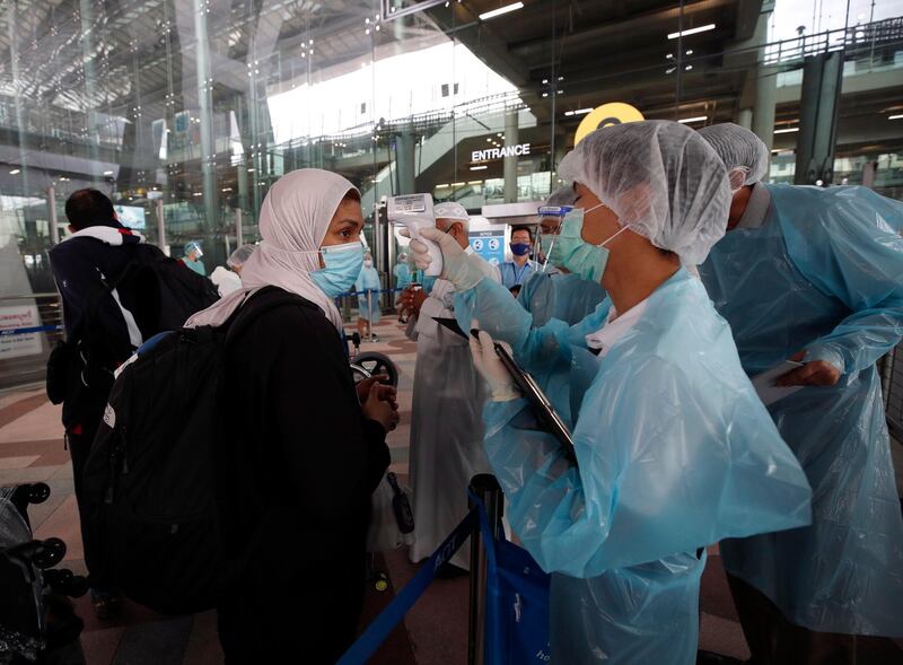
Which one's nearer, the clipboard at column 525, row 388 or the face mask at column 581, row 248? Reply in plain English.
Answer:
Of the clipboard at column 525, row 388 and the face mask at column 581, row 248, the lower depth value goes to the clipboard.
Along the viewing direction, how far away is the black backpack at column 166, row 472? Reply in plain English.
Answer:
The distance from the camera to the black backpack at column 166, row 472 is 33.5 inches.
Give me the depth of pixel column 849, row 527. Reply in plain English.
Answer:
The distance between the lens and pixel column 849, row 527 is 46.4 inches.
Work out which of pixel column 880, row 548 and pixel column 225, row 507 is closer to the camera. Reply in plain English.
Answer:
Of pixel column 880, row 548 and pixel column 225, row 507, the lower depth value goes to pixel column 225, row 507.
